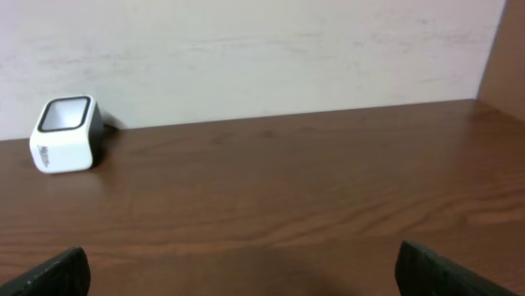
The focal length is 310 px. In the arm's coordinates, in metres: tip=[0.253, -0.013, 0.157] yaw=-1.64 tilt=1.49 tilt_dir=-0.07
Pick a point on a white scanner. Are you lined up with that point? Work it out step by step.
White scanner: at (64, 135)
Going straight down, the gripper lands: below the picture
Offset right in the picture ≈ -0.266 m
Offset up in the picture ≈ 0.342 m
Picture right, in the arm's axes = (cos(yaw), sin(yaw)) = (cos(-1.64), sin(-1.64)) = (-0.069, -0.998)
Picture up, in the arm's axes = (-sin(yaw), cos(yaw)) = (0.998, -0.069)
Move = offset right × picture right + offset up × picture up = -0.266 × (-0.069, -0.998) + 0.342 × (0.998, -0.069) = (0.360, 0.242) m
Target = tip + move = (0.253, -0.013) + (0.360, 0.242) = (0.613, 0.229) m
Length of the move = √(0.360² + 0.242²) = 0.434 m
Lined up (within 0.02 m)? 0.434 ≥ 0.02, so no
